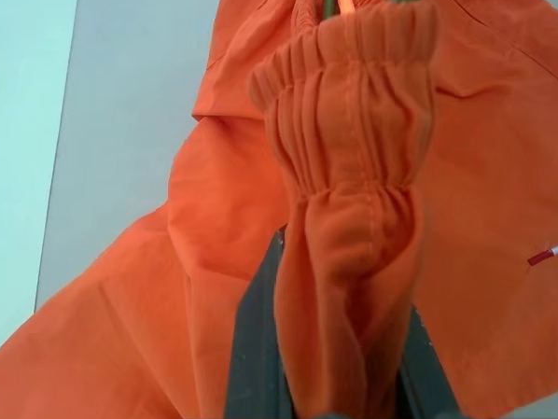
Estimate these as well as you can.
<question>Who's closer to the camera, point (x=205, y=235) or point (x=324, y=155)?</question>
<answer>point (x=324, y=155)</answer>
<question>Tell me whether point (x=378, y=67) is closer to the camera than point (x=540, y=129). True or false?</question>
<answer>True</answer>
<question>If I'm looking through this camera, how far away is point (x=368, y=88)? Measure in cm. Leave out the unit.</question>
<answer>6.1</answer>
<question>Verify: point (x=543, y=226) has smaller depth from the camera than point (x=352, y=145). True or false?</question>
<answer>False</answer>
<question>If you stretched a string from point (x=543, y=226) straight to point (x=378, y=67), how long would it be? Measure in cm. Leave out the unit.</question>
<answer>14.5</answer>
